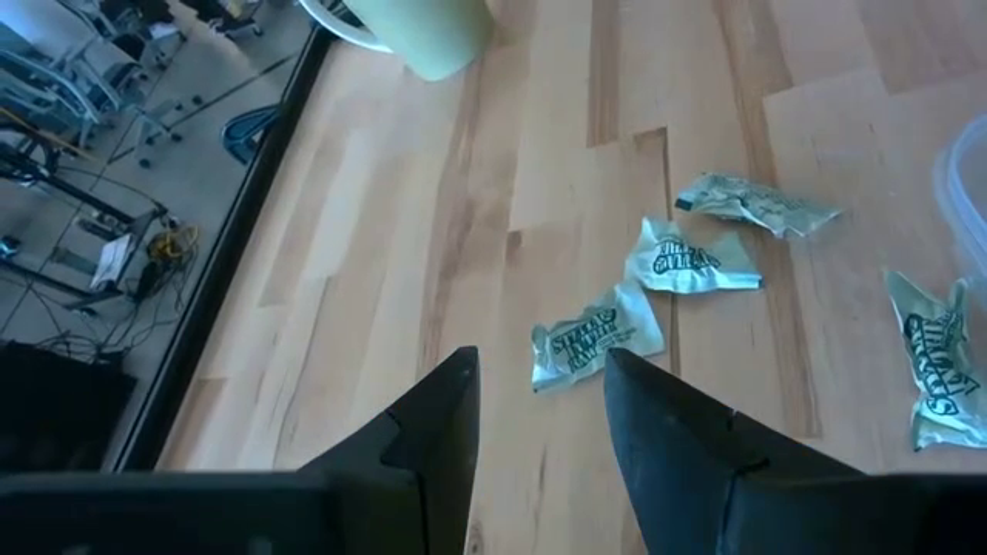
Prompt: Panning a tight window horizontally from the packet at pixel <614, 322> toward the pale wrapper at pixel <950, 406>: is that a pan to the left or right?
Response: right

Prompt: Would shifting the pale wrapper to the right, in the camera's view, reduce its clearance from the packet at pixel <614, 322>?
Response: no

